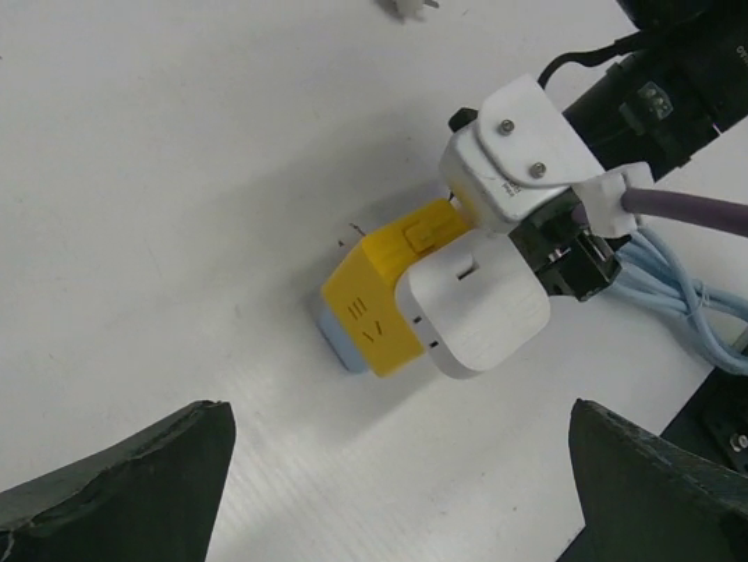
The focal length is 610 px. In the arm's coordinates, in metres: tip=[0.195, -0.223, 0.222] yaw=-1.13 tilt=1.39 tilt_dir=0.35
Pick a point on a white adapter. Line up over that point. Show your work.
White adapter: pixel (471, 299)
Spot straight below the gripper: (237, 527)
Gap right in the image: about 0.052 m
Gap up in the image: about 0.072 m
Image right, in the arm's axes = (cos(yaw), sin(yaw)) = (cos(-1.13), sin(-1.13)) = (0.427, -0.904)
Image up, in the arm's axes = (-sin(yaw), cos(yaw)) = (0.904, 0.427)
Move = gap right * image right + gap up * image up = 0.052 * (0.427, -0.904) + 0.072 * (0.904, 0.427) = (0.087, -0.016) m
New position = tip + move = (0.195, -0.223) + (0.087, -0.016) = (0.282, -0.239) m
Length of the move = sqrt(0.087^2 + (-0.016)^2) = 0.088 m
Lined up before the move (within 0.02 m)? 0.088 >= 0.02, so no
